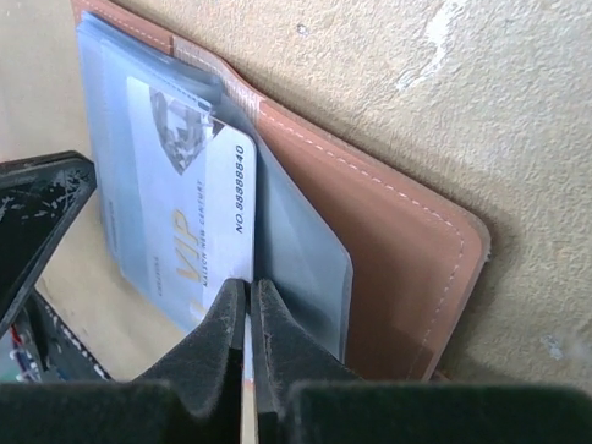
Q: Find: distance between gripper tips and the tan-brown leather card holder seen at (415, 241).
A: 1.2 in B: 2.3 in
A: B: 2.3 in
